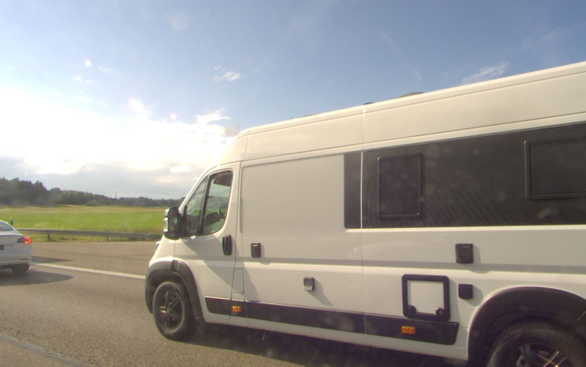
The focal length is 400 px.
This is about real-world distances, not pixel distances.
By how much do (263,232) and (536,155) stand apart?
2539mm

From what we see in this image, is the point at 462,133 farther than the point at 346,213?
No

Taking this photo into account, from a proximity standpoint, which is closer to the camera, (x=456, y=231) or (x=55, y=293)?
(x=456, y=231)

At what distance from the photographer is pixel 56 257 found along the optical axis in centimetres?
1495

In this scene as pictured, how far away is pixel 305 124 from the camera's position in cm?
399

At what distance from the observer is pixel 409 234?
10.3 ft

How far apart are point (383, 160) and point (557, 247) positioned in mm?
1492

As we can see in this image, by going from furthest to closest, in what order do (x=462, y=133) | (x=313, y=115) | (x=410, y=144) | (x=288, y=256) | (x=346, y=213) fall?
(x=313, y=115) → (x=288, y=256) → (x=346, y=213) → (x=410, y=144) → (x=462, y=133)

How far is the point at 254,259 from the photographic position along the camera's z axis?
4.12 meters

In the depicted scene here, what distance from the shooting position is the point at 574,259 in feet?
8.03

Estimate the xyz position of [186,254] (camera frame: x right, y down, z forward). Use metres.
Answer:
(-1.24, 0.80, 4.75)

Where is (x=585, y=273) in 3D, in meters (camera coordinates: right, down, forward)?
(1.91, 0.56, 2.41)

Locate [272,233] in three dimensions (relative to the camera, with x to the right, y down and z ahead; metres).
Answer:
(-0.20, 0.49, 3.97)

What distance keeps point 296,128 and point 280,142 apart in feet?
0.72

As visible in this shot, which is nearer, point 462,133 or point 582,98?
point 582,98

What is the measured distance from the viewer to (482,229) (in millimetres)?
2807

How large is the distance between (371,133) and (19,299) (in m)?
7.44

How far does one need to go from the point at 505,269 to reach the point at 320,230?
1579 millimetres

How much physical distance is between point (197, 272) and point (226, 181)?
1.14 metres

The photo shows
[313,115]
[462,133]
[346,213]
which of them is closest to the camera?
[462,133]

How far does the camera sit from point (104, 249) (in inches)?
733

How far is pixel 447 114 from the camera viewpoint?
10.2 ft

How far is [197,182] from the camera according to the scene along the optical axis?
479cm
